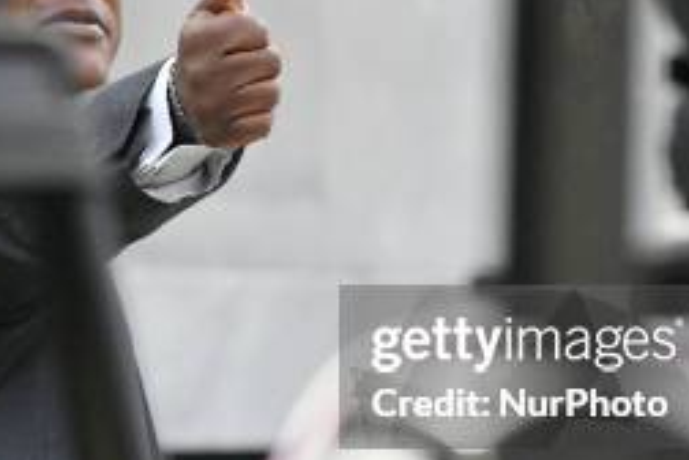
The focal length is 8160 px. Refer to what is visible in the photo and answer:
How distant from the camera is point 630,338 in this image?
5.08m

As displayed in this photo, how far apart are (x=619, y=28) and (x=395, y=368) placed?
190 cm

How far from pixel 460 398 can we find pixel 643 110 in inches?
49.6

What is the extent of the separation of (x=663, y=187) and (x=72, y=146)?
262 cm

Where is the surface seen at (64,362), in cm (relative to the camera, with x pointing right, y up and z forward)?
(-18, -8, 522)

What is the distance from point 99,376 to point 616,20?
2.10 ft

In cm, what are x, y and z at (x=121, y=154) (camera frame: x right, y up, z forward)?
(-25, 8, 912)

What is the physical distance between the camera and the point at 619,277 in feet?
15.3

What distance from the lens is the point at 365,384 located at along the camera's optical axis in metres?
6.35

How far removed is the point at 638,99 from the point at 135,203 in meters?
4.54

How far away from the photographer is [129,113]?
9121 millimetres

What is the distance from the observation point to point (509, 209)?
466 cm

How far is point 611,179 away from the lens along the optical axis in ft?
15.2

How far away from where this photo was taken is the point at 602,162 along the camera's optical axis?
4621 millimetres

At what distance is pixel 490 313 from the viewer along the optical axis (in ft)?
17.9

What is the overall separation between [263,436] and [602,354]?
617 inches

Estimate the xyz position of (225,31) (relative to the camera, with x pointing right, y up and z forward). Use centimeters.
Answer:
(-13, 21, 869)

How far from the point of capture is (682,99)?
23.9 ft
